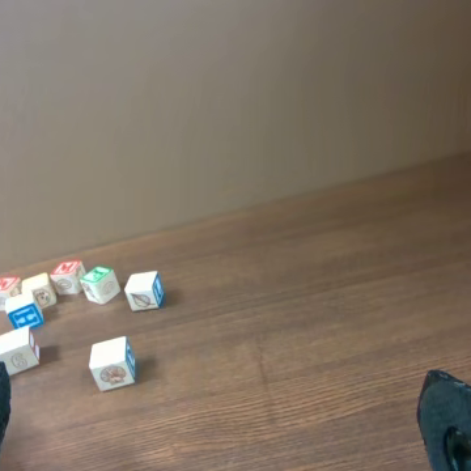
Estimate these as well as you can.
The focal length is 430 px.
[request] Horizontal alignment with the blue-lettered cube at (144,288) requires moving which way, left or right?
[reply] left
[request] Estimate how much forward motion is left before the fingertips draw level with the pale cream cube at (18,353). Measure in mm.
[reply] 241
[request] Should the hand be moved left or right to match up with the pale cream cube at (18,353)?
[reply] left
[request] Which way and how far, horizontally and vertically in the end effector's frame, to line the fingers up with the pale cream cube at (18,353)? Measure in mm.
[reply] 185 to the left, 196 down
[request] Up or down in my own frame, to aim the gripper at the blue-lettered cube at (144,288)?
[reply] down
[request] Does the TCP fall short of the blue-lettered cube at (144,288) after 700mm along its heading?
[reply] no
